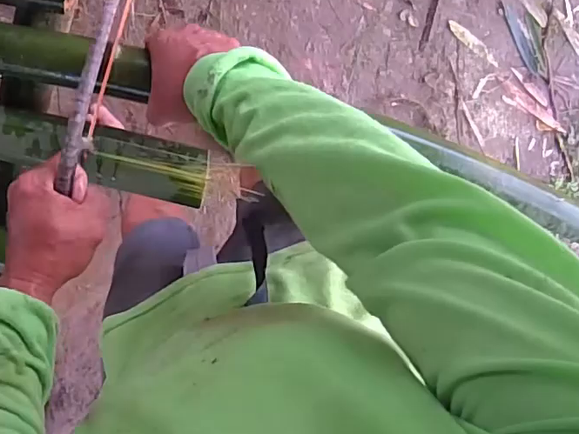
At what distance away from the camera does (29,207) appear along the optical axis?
352 mm

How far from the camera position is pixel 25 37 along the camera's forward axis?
0.431 meters

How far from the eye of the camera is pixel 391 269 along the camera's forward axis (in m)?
0.272

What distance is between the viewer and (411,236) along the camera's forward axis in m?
0.274

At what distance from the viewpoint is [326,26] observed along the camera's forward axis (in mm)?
1146

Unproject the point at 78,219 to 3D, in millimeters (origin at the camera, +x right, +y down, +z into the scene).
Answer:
(-151, 2, 365)

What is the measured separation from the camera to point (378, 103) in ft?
4.103

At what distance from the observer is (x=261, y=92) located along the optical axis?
0.384 metres

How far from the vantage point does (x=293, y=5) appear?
1107 mm

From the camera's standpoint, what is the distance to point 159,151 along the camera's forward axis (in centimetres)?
49.7

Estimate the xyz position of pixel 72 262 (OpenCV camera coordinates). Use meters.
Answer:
(-0.157, 0.033, 0.368)

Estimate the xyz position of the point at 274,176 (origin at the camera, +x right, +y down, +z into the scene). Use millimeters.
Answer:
(-10, -27, 361)
